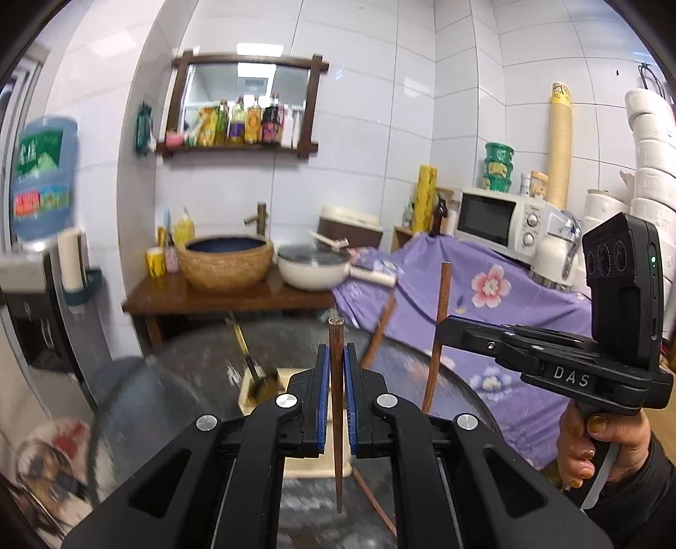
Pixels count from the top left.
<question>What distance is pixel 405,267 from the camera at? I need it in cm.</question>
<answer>I'd estimate 107.0 cm.</answer>
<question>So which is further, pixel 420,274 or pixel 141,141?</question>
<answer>Looks like pixel 420,274.</answer>
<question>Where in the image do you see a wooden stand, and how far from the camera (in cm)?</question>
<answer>228,300, 82.0 cm</answer>
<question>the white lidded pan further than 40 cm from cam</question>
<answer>Yep</answer>
